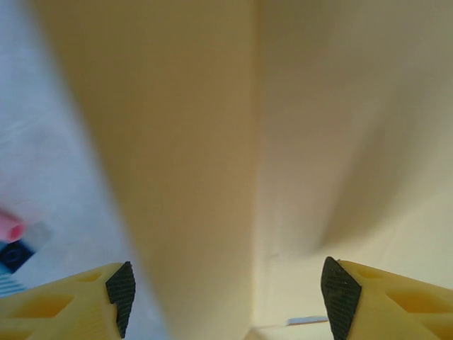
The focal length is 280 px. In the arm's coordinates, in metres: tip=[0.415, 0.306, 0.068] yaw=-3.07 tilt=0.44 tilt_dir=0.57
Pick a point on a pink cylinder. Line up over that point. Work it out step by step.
Pink cylinder: at (11, 226)
Spot straight below the gripper: (269, 179)
Error right in the picture ≈ -0.257 m
Error up in the picture ≈ -0.132 m
Picture right, in the arm's axes = (cos(yaw), sin(yaw)) = (cos(-3.07), sin(-3.07)) = (-0.997, -0.072)
Picture up, in the arm's axes = (-sin(yaw), cos(yaw)) = (0.072, -0.997)
Move = error right * picture right + error up * picture up = -0.257 * (-0.997, -0.072) + (-0.132) * (0.072, -0.997) = (0.247, 0.150) m
Goal = tip + move = (0.415, 0.306) + (0.247, 0.150) = (0.662, 0.456) m
Distance to move = sqrt(0.247^2 + 0.150^2) = 0.289 m
Already lined up (within 0.02 m)? 0.289 >= 0.02, so no
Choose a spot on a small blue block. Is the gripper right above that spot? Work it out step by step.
Small blue block: at (16, 253)
Spot straight below the gripper: (269, 179)
Error right in the picture ≈ -0.286 m
Error up in the picture ≈ -0.190 m
Picture right, in the arm's axes = (cos(yaw), sin(yaw)) = (cos(-3.07), sin(-3.07)) = (-0.997, -0.072)
Picture up, in the arm's axes = (-sin(yaw), cos(yaw)) = (0.072, -0.997)
Move = error right * picture right + error up * picture up = -0.286 * (-0.997, -0.072) + (-0.190) * (0.072, -0.997) = (0.271, 0.210) m
Goal = tip + move = (0.415, 0.306) + (0.271, 0.210) = (0.686, 0.516) m
Distance to move = sqrt(0.271^2 + 0.210^2) = 0.343 m
Lined up (within 0.02 m)? 0.343 >= 0.02, so no
